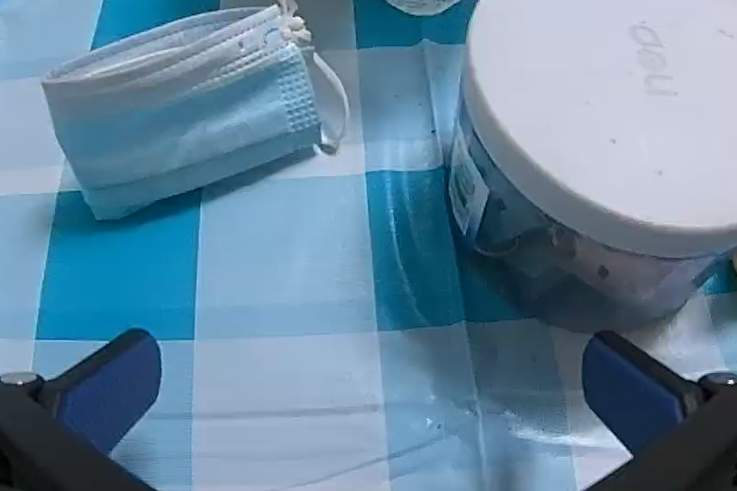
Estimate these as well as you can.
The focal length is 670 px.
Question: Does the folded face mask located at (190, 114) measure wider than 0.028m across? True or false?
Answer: true

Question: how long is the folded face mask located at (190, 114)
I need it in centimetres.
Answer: Roughly 8.8cm.

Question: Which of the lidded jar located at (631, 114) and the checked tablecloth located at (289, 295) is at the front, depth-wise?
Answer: The lidded jar.

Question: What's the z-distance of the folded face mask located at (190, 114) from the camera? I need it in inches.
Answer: 7.9in.

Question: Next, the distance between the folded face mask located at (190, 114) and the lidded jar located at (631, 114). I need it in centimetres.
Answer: About 12.7cm.

